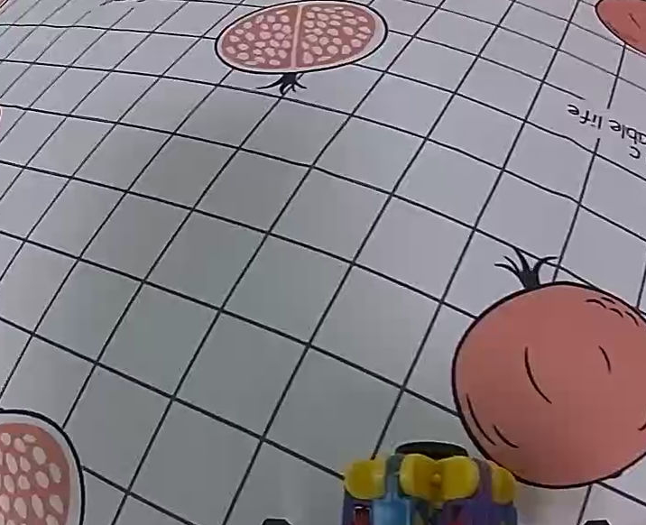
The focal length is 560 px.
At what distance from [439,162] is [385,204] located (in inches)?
1.03

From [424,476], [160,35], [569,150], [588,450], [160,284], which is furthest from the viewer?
[160,35]

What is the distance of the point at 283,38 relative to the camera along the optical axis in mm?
228

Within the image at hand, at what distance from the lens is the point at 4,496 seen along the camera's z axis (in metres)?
0.136

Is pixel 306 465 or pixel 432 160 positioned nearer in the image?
pixel 306 465

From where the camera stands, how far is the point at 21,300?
170mm

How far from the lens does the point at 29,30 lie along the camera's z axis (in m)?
0.265

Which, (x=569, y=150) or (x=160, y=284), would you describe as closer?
(x=160, y=284)

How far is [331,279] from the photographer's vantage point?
0.163 meters

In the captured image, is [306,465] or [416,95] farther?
[416,95]

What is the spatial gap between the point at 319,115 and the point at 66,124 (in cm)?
10.8

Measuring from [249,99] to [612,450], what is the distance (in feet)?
0.574

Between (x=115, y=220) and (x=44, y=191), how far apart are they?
4.0 cm

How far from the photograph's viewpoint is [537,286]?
6.23 inches

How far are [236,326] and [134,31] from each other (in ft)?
0.571

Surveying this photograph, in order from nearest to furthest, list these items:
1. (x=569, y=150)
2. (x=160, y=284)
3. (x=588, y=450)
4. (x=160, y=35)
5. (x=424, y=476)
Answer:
(x=424, y=476)
(x=588, y=450)
(x=160, y=284)
(x=569, y=150)
(x=160, y=35)

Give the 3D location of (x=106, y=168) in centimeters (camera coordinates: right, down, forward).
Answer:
(-8.2, -3.8, 19.6)

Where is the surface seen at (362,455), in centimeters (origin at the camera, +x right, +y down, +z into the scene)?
(0.9, 4.9, 13.5)

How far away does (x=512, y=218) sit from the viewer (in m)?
0.172

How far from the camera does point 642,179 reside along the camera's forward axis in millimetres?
180

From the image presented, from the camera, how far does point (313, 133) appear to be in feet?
0.641

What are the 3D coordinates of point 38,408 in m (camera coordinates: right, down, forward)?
(-0.089, 0.038, 0.150)

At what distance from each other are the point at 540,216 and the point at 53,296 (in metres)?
0.162
